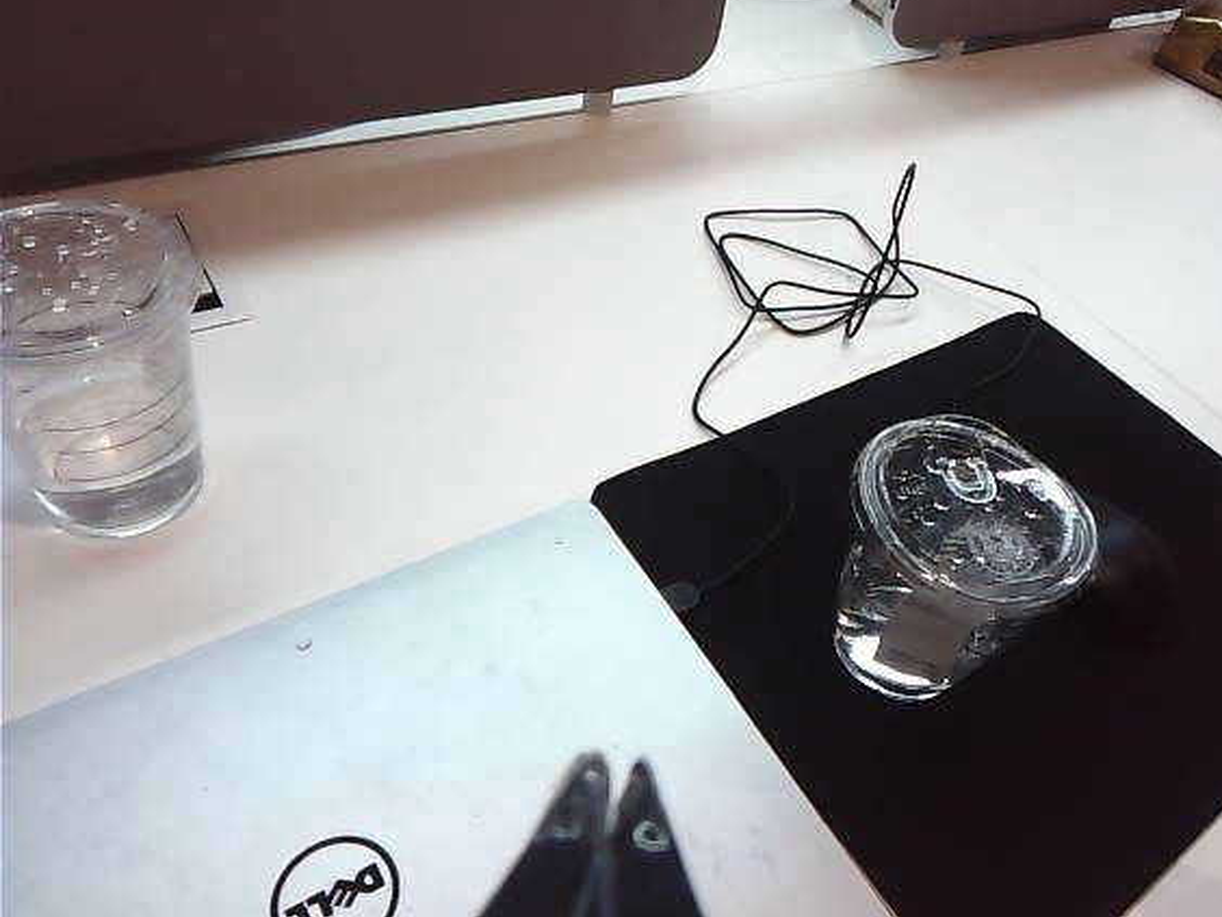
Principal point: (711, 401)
Output the position of the cup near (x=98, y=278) relative to the camera: x, y, z in cm, axes x right, y down, z forward.
(-23.3, -4.7, 37.6)
how far is the lid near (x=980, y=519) from the camera along each axis (x right, y down, z forward)? give three numbers in cm.
(10.5, 4.6, 38.6)
